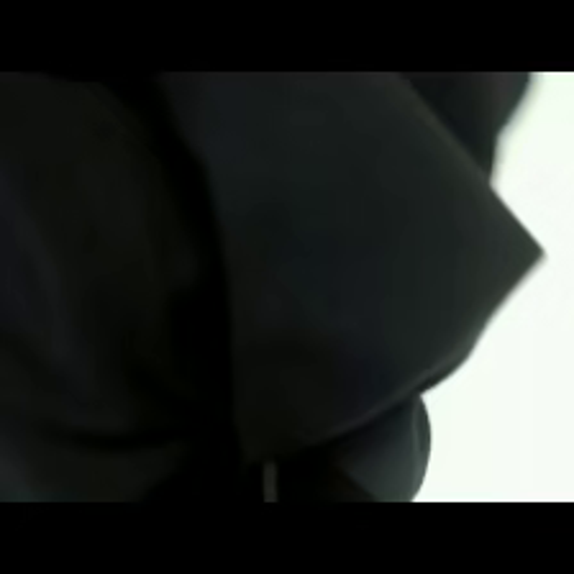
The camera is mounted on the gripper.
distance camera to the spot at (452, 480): 21.1 centimetres
